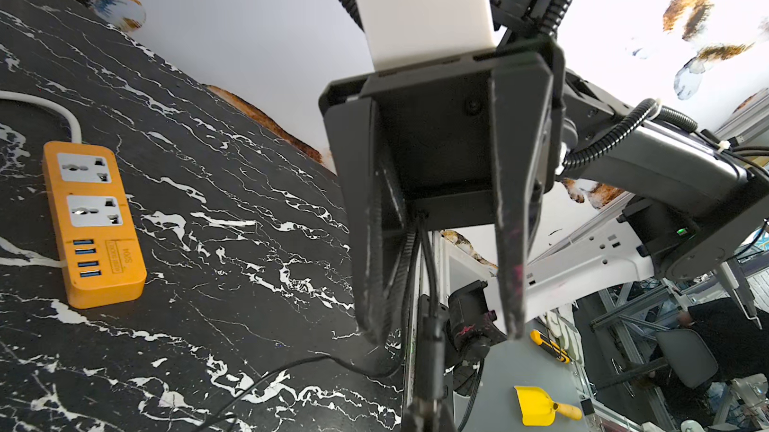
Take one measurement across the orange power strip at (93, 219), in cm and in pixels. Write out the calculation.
Actual size ~ 16.2 cm
Endpoints: (79, 143), (110, 303)
Apparent size = sqrt((110 - 79)**2 + (303 - 143)**2) = 163 px
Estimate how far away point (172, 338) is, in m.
0.315
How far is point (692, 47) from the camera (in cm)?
49.2
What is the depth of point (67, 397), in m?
0.250
